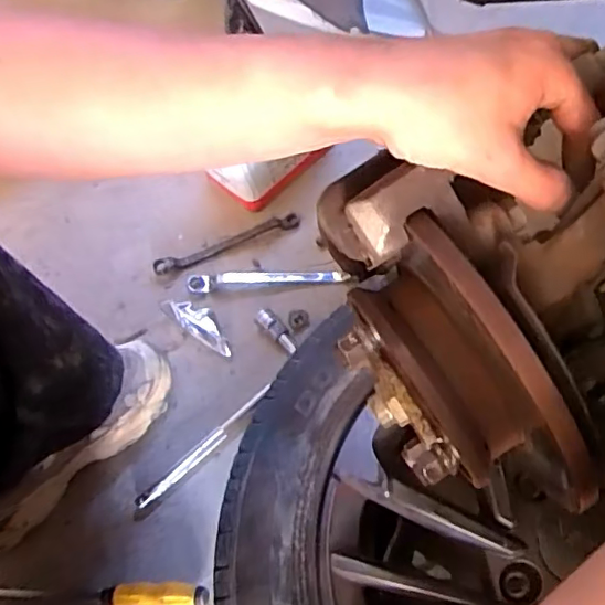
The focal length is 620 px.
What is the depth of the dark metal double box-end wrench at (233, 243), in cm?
81.2
